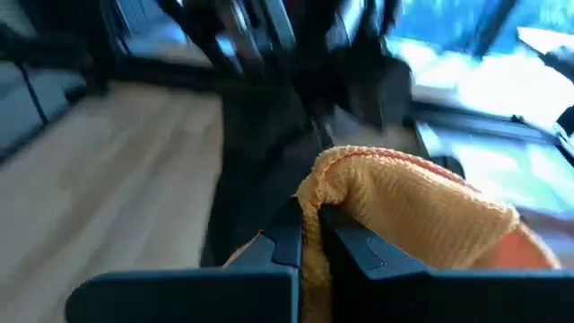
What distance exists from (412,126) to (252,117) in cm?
37.9

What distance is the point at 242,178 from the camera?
0.200 m

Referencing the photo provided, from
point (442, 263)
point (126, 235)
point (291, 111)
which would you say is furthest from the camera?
point (126, 235)

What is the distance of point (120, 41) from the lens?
44.0cm

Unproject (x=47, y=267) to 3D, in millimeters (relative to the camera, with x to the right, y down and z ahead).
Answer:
(-204, 91, 245)

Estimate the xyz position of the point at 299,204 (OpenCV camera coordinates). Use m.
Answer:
(0.004, 0.014, 0.095)

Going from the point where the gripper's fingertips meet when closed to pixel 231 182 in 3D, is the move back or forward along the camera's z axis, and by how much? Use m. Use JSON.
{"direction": "forward", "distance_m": 0.094}

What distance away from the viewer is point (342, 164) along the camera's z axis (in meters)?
0.096

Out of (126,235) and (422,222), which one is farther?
(126,235)

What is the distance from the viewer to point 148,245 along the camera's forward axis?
27.3 cm

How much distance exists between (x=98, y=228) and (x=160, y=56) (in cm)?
35.0

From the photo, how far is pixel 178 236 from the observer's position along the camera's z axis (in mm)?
284

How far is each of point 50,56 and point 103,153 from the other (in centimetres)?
27.8

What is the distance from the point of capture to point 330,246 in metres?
0.077

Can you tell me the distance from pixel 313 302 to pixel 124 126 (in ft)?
1.361

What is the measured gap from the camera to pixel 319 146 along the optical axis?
212 mm

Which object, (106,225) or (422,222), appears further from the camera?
(106,225)

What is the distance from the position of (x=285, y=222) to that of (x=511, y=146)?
537 millimetres

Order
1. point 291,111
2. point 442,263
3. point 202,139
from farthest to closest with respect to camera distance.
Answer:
point 202,139 > point 291,111 > point 442,263

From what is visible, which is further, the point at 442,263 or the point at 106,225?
the point at 106,225

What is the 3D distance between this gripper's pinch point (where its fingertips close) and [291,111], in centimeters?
10.0

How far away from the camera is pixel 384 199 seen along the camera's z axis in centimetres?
9.5

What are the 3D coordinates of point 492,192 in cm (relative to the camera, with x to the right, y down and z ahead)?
(26.2, 3.9, 36.5)

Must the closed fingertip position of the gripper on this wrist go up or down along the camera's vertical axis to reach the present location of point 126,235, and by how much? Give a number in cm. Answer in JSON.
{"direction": "down", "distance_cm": 5.3}

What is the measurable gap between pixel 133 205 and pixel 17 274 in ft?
0.333

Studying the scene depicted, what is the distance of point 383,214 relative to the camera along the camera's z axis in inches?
3.74

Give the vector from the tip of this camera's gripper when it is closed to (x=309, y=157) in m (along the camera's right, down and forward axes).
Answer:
(0.006, -0.021, 0.097)
